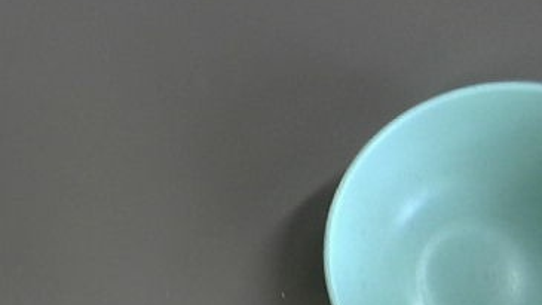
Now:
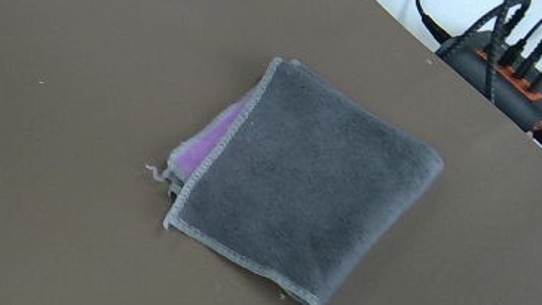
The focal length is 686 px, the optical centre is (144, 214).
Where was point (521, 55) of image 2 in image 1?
out of view
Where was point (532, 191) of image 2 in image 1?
out of view
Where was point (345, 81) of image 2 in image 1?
out of view
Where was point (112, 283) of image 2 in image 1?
out of view
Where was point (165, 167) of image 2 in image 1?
out of view
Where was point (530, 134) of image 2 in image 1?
out of view
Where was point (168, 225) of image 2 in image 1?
out of view
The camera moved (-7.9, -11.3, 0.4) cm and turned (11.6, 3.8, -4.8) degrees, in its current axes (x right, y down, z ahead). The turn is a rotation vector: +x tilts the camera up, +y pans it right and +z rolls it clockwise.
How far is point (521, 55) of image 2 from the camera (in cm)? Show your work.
Same point in image 1: out of view, so can't triangulate
Estimated depth ≈ 52.3 cm
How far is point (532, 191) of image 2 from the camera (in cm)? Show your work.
Same point in image 1: out of view, so can't triangulate
Estimated depth ≈ 39.4 cm
